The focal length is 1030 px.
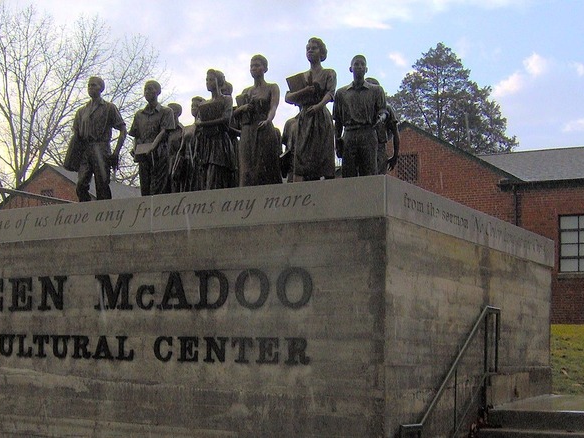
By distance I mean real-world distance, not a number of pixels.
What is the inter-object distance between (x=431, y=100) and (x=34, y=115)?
30912 mm

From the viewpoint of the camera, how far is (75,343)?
12507 mm

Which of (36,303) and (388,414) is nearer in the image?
(388,414)

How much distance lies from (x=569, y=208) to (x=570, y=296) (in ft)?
8.26

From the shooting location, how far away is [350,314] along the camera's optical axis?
1030cm

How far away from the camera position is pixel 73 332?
1256 cm

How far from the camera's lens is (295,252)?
1075cm

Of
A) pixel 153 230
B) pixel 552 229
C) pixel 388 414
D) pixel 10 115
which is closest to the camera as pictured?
pixel 388 414

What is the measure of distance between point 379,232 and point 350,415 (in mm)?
1831

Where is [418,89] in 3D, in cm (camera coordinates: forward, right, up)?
(6642, 816, 836)

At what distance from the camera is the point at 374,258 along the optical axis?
10.2m

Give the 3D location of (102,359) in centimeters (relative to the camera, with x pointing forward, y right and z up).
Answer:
(1215, -225, -167)

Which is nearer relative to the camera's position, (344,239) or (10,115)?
(344,239)

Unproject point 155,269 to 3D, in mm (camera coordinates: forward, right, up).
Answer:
(11864, -1579, -584)

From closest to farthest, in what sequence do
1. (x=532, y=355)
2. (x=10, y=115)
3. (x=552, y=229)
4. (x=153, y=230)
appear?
(x=153, y=230) < (x=532, y=355) < (x=552, y=229) < (x=10, y=115)

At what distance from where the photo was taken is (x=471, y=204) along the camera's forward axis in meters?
31.0

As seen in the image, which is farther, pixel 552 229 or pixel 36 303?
pixel 552 229

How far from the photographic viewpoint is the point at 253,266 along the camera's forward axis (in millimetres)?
11050

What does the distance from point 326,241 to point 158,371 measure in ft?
8.67

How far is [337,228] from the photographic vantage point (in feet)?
34.4

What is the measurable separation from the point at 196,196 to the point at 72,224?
200cm

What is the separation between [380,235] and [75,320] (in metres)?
4.38

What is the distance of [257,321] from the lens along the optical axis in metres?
11.0
